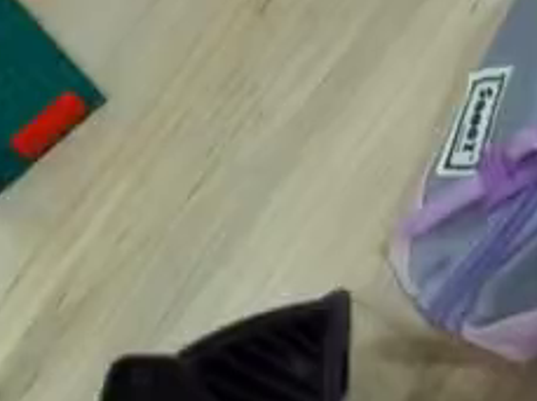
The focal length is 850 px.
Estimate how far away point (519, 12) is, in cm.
28.9
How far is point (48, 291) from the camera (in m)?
0.346
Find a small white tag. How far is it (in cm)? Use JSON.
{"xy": [488, 80], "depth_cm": 29.1}
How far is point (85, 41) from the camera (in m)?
0.365
